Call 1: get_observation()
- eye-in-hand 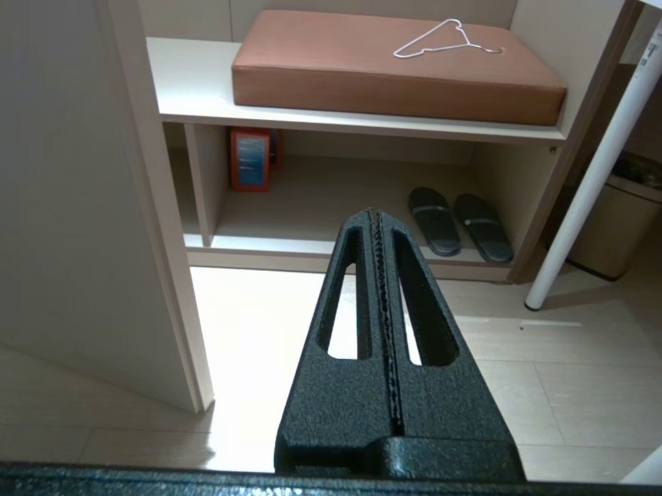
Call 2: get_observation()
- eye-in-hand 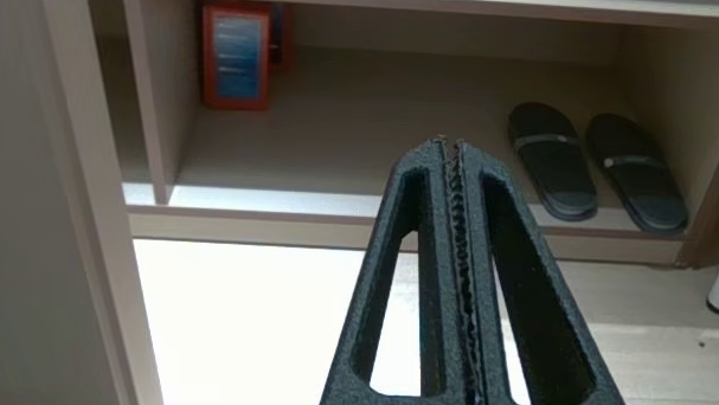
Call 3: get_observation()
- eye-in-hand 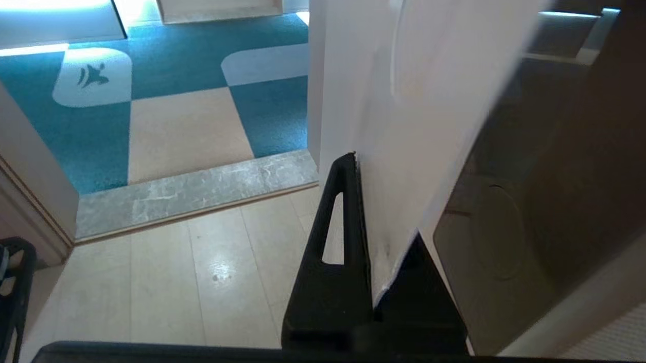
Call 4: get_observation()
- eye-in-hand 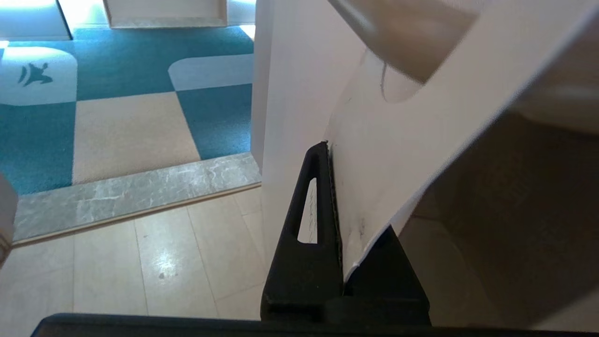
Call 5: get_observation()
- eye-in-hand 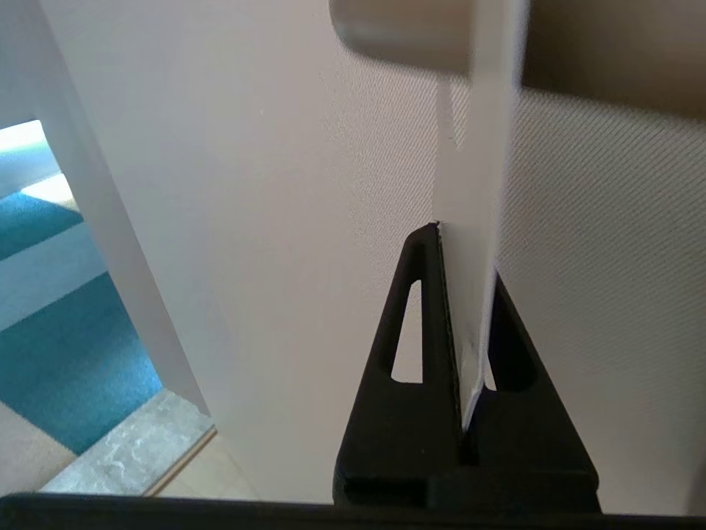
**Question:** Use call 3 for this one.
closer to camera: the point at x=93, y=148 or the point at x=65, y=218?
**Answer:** point at x=65, y=218

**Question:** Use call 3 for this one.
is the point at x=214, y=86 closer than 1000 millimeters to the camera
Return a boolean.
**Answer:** False

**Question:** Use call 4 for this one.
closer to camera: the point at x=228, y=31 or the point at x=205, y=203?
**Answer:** point at x=205, y=203

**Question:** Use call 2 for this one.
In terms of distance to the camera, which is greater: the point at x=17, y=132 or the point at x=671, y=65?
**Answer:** point at x=671, y=65

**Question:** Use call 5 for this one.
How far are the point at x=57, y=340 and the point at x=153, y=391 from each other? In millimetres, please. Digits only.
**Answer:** 437

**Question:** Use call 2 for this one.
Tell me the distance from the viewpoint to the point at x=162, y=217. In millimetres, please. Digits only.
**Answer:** 1146

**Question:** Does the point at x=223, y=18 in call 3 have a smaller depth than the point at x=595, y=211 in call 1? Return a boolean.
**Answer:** False

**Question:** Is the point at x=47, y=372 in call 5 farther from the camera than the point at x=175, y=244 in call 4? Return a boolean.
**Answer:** True

